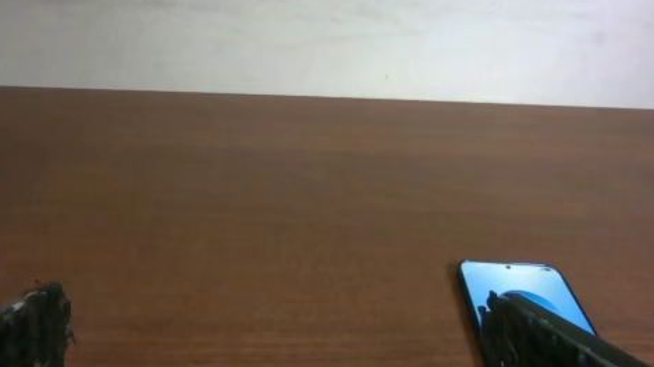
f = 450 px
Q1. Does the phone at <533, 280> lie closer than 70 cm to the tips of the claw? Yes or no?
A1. yes

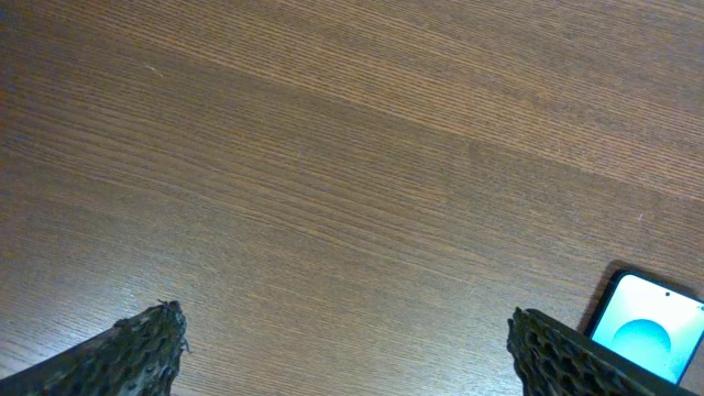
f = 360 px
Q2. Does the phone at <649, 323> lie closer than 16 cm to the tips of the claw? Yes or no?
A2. no

